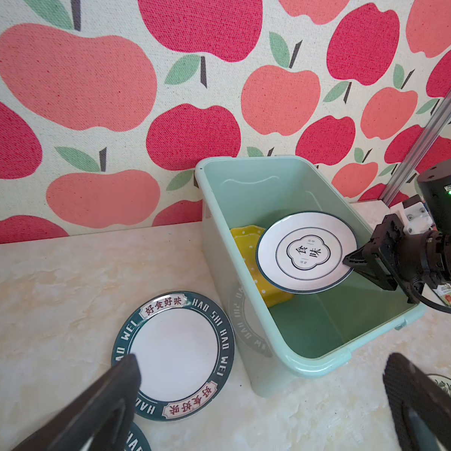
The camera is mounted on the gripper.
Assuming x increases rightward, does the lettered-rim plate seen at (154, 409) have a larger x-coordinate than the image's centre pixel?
no
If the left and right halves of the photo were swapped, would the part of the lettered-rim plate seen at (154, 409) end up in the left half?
no
